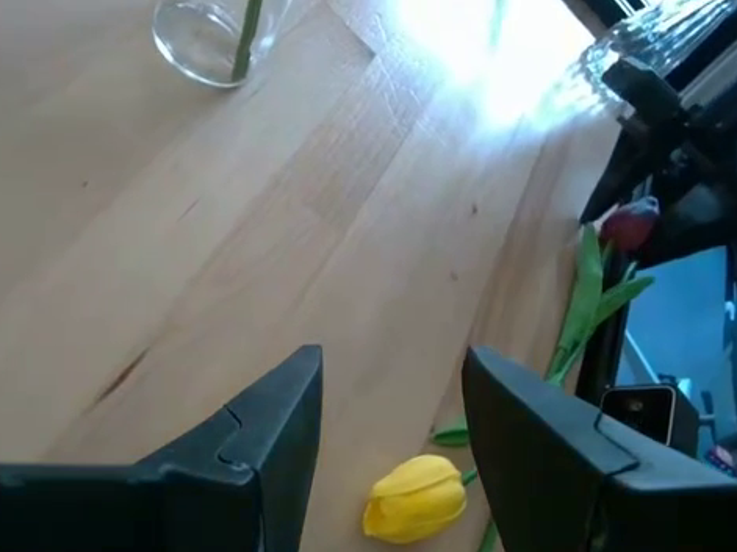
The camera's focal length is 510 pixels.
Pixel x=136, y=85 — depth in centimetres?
About 23 cm.
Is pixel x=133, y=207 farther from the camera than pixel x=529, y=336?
Nope.
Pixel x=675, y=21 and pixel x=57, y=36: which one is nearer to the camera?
Pixel x=57, y=36.
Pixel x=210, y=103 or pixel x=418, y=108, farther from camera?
Pixel x=418, y=108.
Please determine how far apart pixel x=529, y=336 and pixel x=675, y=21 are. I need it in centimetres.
About 36 cm.
